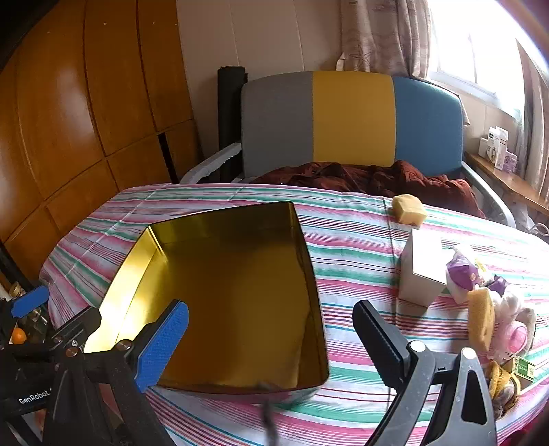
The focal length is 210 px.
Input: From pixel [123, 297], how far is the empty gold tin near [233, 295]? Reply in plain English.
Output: Straight line: 16.0 cm.
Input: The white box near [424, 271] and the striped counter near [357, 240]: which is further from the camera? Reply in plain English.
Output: That's the striped counter.
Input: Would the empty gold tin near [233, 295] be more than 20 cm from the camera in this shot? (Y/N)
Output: Y
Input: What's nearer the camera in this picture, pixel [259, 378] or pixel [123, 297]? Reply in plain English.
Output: Pretty sure it's pixel [259, 378].
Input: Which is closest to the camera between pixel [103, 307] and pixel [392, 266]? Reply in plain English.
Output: Pixel [103, 307].
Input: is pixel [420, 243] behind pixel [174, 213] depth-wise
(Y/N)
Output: N
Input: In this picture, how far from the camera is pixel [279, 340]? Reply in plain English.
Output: About 20.2 cm.
